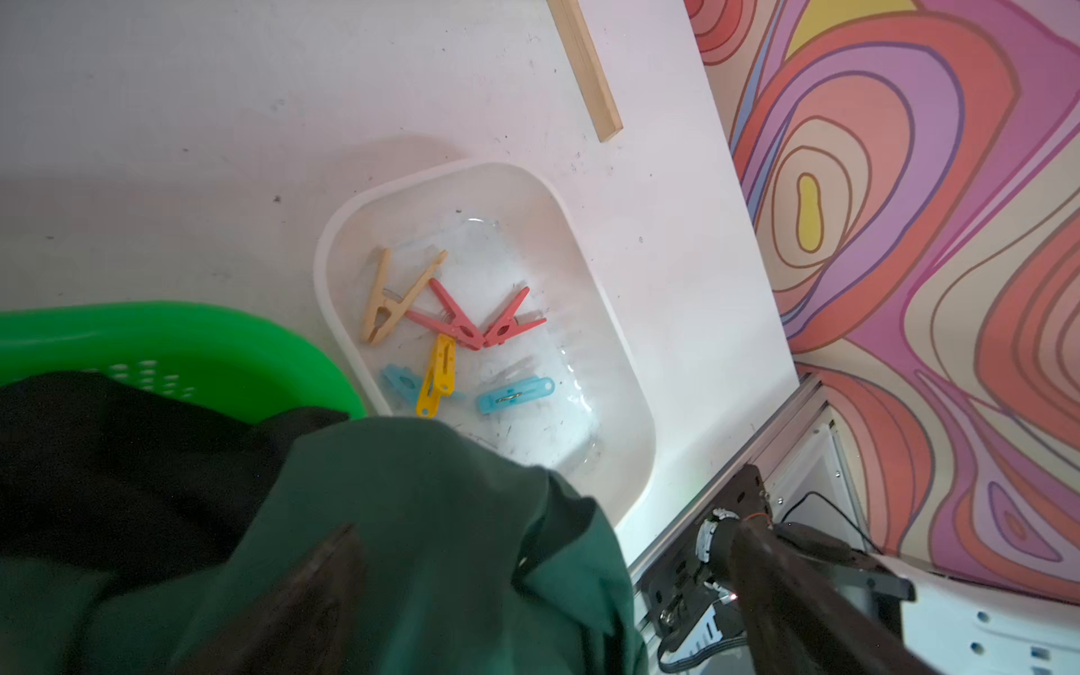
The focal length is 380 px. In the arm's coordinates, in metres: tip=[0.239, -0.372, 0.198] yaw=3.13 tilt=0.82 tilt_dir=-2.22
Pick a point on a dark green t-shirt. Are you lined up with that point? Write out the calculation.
Dark green t-shirt: at (409, 526)
Where the gripper would land if it went straight down: (489, 513)
Offset right in the picture ≈ -0.024 m
Offset up in the picture ≈ -0.001 m
Picture right, in the arm's axes = (cos(yaw), sin(yaw)) = (cos(3.13), sin(3.13)) = (-1.000, 0.012)
Picture up, in the arm's axes = (-sin(yaw), cos(yaw)) = (-0.012, -1.000)
Move = offset right · picture right + offset up · picture up = -0.024 · (-1.000, 0.012) + (-0.001) · (-0.012, -1.000) = (0.024, 0.001) m
Goal = tip + move = (0.239, -0.372) + (0.024, 0.001) = (0.263, -0.371) m
Distance to move = √(0.024² + 0.001²) = 0.024 m
Lined up (within 0.02 m)? 0.024 ≥ 0.02, so no
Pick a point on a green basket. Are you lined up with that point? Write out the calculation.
Green basket: at (175, 333)
Where the gripper would land if it went straight down: (489, 513)
Offset right in the picture ≈ -0.094 m
Offset up in the picture ≈ 0.056 m
Picture right, in the arm's axes = (cos(yaw), sin(yaw)) = (cos(3.13), sin(3.13)) = (-1.000, 0.012)
Picture up, in the arm's axes = (-sin(yaw), cos(yaw)) = (-0.012, -1.000)
Move = offset right · picture right + offset up · picture up = -0.094 · (-1.000, 0.012) + 0.056 · (-0.012, -1.000) = (0.093, -0.057) m
Goal = tip + move = (0.239, -0.372) + (0.093, -0.057) = (0.332, -0.429) m
Distance to move = √(0.093² + (-0.057)²) = 0.109 m
Lined up (within 0.02 m)? 0.109 ≥ 0.02, so no
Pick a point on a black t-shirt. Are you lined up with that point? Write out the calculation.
Black t-shirt: at (117, 467)
Where the gripper would land if it went straight down: (489, 513)
Offset right in the picture ≈ -0.102 m
Offset up in the picture ≈ 0.015 m
Picture right, in the arm's axes = (cos(yaw), sin(yaw)) = (cos(3.13), sin(3.13)) = (-1.000, 0.012)
Picture up, in the arm's axes = (-sin(yaw), cos(yaw)) = (-0.012, -1.000)
Move = offset right · picture right + offset up · picture up = -0.102 · (-1.000, 0.012) + 0.015 · (-0.012, -1.000) = (0.102, -0.016) m
Goal = tip + move = (0.239, -0.372) + (0.102, -0.016) = (0.341, -0.388) m
Distance to move = √(0.102² + (-0.016)²) = 0.103 m
Lined up (within 0.02 m)? 0.103 ≥ 0.02, so no
